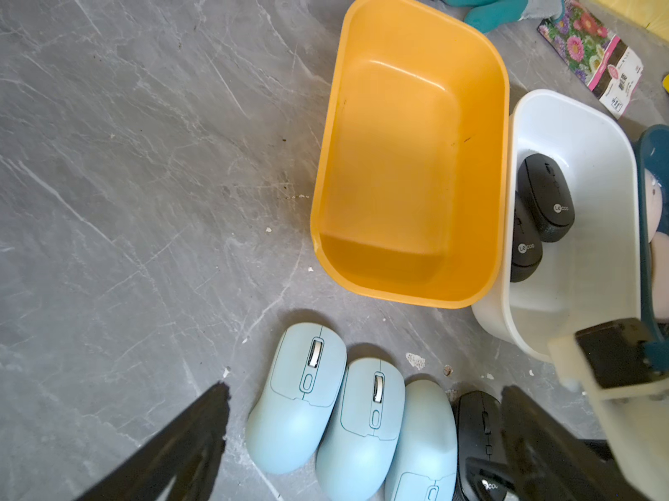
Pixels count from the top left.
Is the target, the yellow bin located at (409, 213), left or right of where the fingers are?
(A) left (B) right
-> (B) right
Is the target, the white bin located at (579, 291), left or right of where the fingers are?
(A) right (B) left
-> (A) right
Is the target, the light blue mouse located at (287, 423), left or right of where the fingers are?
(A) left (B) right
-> (A) left
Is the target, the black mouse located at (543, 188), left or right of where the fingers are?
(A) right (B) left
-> (A) right
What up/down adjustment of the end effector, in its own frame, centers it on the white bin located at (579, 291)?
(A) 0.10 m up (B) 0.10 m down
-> (B) 0.10 m down
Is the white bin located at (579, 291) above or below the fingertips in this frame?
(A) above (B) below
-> (A) above
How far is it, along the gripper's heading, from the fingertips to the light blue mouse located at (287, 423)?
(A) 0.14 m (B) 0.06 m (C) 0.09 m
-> (B) 0.06 m
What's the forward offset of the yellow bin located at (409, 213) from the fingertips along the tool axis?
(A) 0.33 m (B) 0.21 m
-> (B) 0.21 m
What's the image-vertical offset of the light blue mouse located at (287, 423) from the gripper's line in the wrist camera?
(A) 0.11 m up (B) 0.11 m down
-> (B) 0.11 m down
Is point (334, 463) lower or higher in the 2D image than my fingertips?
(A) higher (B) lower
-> (B) lower
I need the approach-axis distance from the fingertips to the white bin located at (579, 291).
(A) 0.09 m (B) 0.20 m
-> (B) 0.20 m
